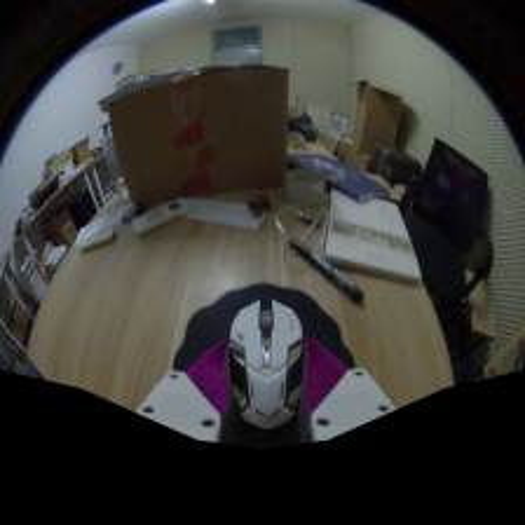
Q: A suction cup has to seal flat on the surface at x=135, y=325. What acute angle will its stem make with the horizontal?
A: 90°.
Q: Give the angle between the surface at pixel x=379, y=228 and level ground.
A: 1°.
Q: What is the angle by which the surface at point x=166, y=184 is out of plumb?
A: 3°.
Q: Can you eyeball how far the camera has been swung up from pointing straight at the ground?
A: 44°.
